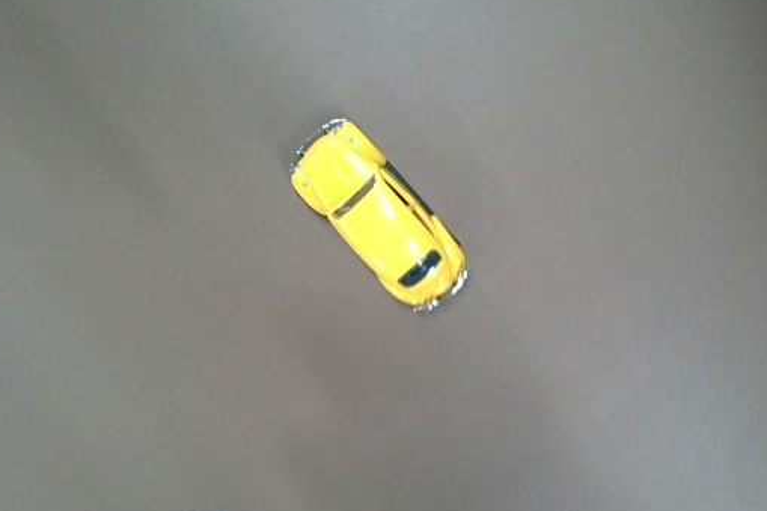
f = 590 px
Q: What's the camera depth reading for the yellow beetle car?
A: 29.3 centimetres.
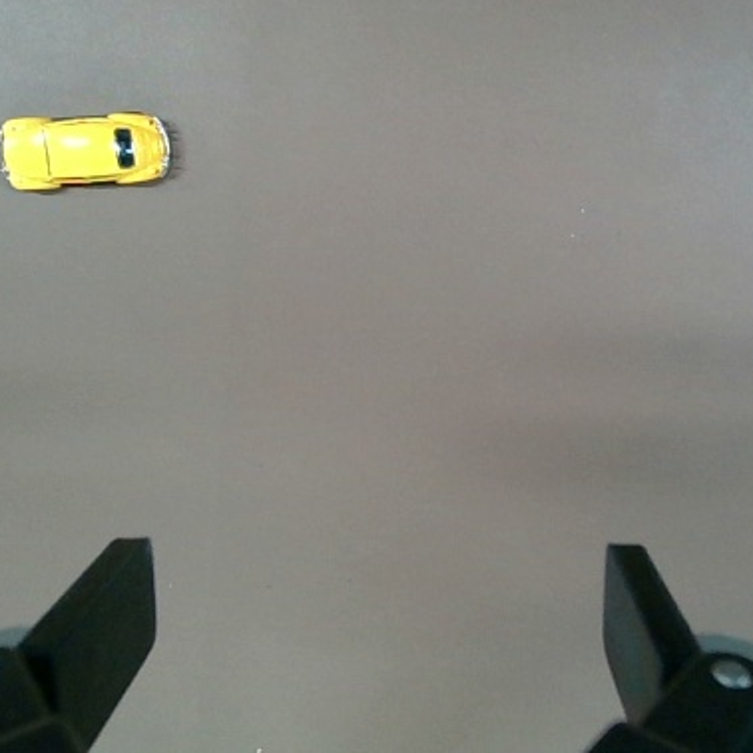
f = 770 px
Q: What's the camera depth reading for the yellow beetle car?
A: 49.4 centimetres.
